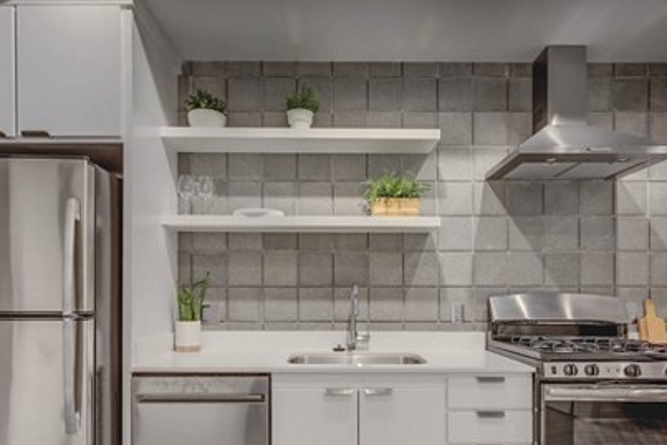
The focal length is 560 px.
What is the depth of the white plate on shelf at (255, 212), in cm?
290.0
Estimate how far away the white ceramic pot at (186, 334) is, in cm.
296.1
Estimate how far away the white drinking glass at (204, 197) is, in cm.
299.6
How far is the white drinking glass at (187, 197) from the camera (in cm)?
299.6
